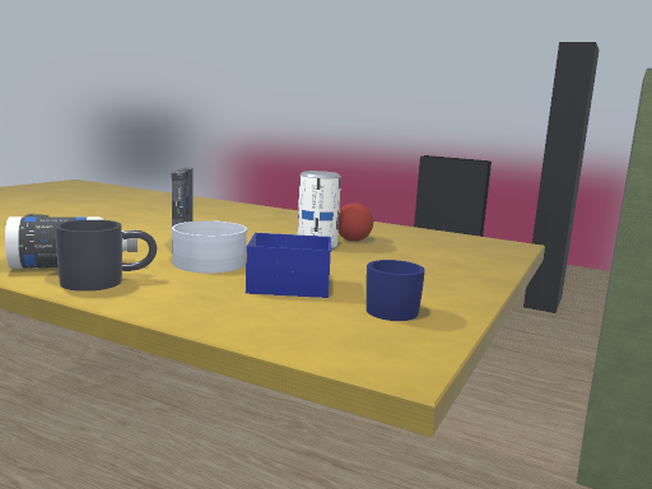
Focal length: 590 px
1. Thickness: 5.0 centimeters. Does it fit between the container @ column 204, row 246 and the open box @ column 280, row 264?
no
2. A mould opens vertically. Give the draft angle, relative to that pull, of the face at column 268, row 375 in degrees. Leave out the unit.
0
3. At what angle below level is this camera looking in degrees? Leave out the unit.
13
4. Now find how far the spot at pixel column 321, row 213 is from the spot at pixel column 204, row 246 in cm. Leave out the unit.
21.7
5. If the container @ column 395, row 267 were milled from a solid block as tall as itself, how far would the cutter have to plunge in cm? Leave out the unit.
5.1
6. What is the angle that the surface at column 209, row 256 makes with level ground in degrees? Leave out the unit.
89
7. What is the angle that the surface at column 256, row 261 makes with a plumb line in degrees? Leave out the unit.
0
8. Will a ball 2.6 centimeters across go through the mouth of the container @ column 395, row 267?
yes
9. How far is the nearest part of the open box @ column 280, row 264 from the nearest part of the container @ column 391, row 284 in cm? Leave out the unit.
5.1
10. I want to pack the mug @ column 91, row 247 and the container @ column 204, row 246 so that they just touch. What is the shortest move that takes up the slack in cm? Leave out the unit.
4.9
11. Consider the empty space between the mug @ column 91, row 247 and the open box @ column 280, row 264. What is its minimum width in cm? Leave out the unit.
11.8
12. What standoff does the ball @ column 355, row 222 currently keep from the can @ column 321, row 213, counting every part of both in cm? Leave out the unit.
1.9
